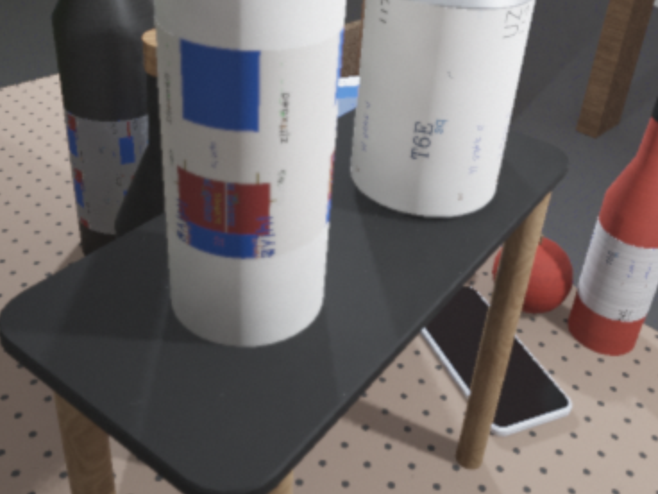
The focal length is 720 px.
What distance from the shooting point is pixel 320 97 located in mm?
223

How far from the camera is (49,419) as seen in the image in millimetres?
548

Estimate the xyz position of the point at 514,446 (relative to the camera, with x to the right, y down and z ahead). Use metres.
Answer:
(0.138, 0.145, 0.553)

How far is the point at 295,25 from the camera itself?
0.659 ft

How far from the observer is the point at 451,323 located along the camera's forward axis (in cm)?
64.3

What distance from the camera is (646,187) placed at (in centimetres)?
54.6

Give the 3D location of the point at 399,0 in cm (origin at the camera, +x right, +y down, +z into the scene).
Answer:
(2.9, -10.2, 28.5)

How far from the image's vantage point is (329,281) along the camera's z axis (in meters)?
0.30

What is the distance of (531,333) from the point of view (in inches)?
25.61

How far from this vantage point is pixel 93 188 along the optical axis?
637 mm

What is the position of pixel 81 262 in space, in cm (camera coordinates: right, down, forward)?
(-10.2, 0.5, 30.3)

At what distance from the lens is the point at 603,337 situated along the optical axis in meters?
0.62
